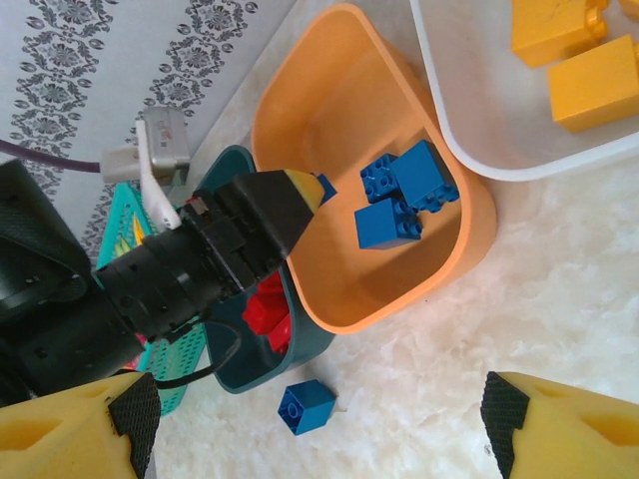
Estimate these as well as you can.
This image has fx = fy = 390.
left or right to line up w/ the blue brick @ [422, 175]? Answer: It's right for the blue brick @ [422, 175].
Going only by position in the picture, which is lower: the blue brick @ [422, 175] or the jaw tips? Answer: The jaw tips are lower in the picture.
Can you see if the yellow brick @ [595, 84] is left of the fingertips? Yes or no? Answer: no
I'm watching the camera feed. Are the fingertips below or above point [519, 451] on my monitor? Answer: The fingertips appear above point [519, 451] in the image.
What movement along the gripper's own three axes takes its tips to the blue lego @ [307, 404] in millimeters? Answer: 11 mm left, 211 mm down and 186 mm forward, relative to the hand.
